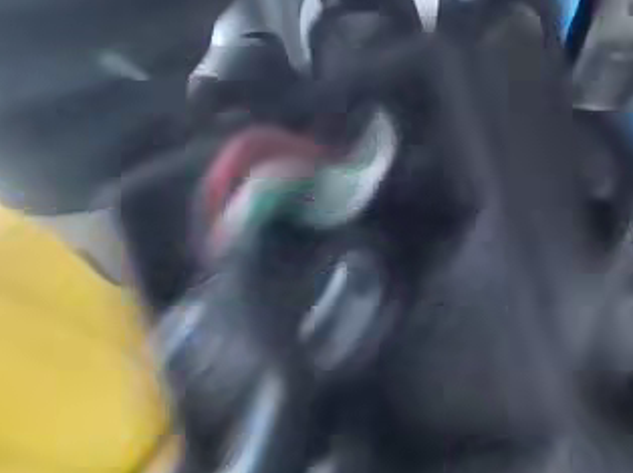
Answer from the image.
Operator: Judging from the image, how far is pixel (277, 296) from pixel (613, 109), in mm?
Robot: About 66 millimetres.
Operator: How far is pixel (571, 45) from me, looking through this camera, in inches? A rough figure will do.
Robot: About 3 inches.
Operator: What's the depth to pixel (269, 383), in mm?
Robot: About 65 millimetres.
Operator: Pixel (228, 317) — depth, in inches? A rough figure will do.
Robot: About 3 inches.
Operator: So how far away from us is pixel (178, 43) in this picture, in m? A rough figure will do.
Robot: About 0.07 metres.
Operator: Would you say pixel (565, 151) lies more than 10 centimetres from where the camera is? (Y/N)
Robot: N.
